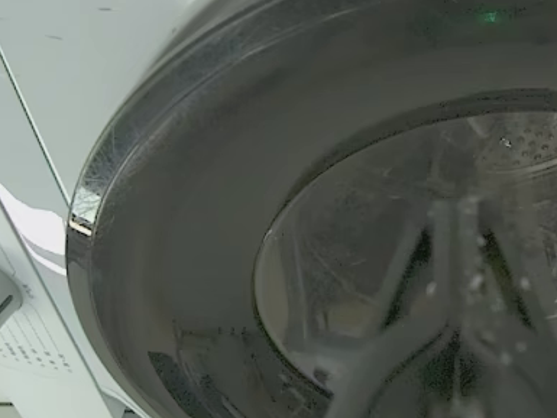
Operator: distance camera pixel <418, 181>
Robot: 42.2 centimetres
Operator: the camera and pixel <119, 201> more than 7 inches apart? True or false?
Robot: true
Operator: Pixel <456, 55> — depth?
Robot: 27.0 centimetres
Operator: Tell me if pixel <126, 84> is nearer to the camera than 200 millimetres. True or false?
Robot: false
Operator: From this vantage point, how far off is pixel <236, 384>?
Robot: 47.1 centimetres
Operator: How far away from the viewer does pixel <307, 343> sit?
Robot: 49.1 centimetres
